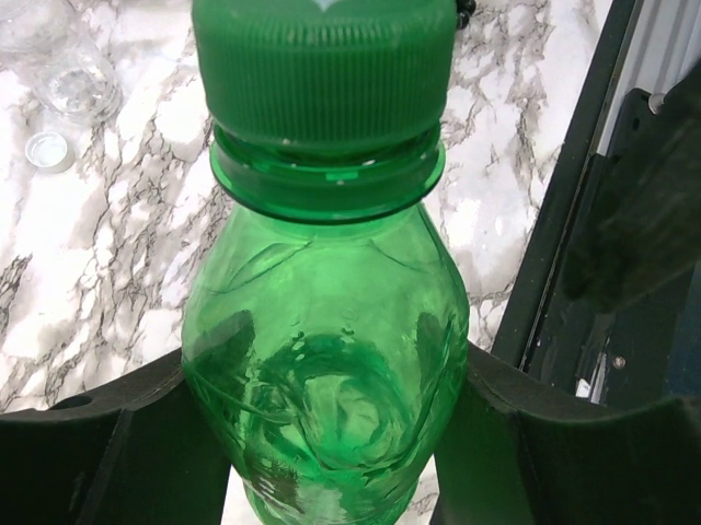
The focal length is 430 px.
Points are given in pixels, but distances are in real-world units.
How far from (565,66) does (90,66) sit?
449 mm

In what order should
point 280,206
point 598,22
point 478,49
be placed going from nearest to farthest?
point 280,206 → point 478,49 → point 598,22

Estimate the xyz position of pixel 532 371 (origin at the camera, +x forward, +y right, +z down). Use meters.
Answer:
(0.376, 0.158, 0.091)

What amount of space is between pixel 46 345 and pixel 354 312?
347 mm

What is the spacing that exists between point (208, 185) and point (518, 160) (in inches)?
11.49

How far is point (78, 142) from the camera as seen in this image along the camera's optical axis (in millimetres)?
361

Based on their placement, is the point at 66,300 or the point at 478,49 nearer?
the point at 66,300

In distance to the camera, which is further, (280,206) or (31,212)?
(31,212)

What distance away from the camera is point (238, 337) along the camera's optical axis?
7.7 cm

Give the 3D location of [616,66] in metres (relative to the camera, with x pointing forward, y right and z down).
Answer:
(0.460, 0.285, -0.219)

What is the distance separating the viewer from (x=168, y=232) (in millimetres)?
355

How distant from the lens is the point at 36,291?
33.1cm

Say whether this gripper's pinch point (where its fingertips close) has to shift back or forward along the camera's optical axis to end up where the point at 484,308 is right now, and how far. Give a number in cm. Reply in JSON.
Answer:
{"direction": "forward", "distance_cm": 23.0}

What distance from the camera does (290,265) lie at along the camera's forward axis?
0.073 metres

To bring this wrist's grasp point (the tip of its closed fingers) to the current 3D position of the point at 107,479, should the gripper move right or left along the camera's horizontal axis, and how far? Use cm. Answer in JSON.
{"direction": "left", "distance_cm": 2.9}

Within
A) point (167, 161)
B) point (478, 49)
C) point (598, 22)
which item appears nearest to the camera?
point (167, 161)

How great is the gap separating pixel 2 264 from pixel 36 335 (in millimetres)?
64

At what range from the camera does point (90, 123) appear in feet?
1.201

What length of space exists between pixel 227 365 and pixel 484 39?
0.471m

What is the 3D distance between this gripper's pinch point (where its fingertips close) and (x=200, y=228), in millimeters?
249

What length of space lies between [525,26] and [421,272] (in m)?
0.485

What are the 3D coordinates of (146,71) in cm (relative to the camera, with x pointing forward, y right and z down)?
(38.3, -18.7, -17.7)

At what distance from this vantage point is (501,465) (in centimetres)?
6.8

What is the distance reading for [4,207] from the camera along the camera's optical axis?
1.120 ft

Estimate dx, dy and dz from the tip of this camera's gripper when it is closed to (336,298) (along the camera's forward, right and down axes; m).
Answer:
(-0.076, 0.004, -0.014)

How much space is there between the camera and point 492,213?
1.313ft

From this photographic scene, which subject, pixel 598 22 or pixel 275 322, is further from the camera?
pixel 598 22
